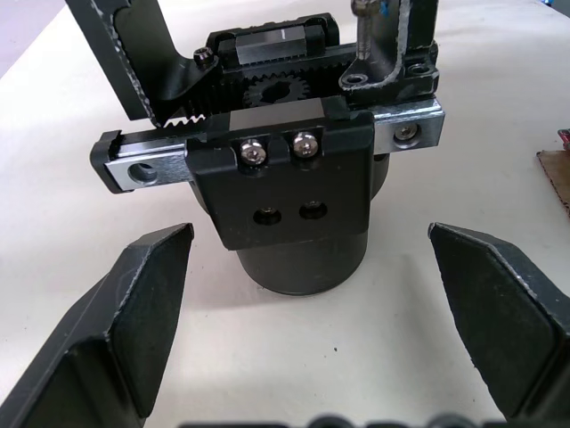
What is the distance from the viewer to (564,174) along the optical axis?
0.127 metres

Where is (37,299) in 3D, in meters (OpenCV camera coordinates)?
(-0.093, 0.033, 0.131)

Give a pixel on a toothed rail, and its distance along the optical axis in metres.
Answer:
[294, 178], 0.067 metres

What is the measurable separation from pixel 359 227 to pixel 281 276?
3.7 centimetres

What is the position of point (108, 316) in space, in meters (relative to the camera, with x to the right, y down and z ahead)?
(-0.030, 0.018, 0.060)

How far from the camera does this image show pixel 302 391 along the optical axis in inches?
3.81

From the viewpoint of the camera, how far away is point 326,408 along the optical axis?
0.093m

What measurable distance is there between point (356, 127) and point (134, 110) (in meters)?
0.047

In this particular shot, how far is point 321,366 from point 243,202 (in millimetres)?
58

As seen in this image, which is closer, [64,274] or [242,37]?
[242,37]

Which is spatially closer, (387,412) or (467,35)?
(387,412)

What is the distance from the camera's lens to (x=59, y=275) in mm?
136

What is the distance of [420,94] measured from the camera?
7.0 cm

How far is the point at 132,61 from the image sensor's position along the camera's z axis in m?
0.064

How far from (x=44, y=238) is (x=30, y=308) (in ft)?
0.114

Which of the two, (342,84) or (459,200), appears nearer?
(342,84)

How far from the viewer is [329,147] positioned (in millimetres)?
63

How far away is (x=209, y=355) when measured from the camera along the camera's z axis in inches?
4.24
